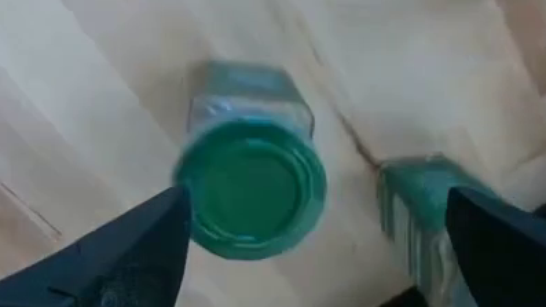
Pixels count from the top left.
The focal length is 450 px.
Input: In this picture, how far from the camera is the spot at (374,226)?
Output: 259mm
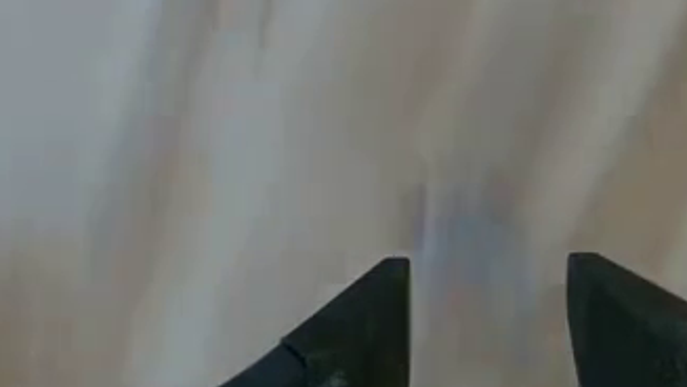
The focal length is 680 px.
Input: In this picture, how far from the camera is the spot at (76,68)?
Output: 214mm
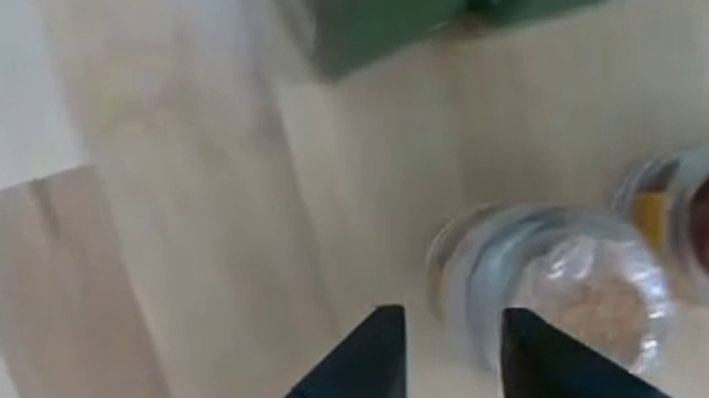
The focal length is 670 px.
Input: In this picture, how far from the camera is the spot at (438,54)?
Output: 171mm
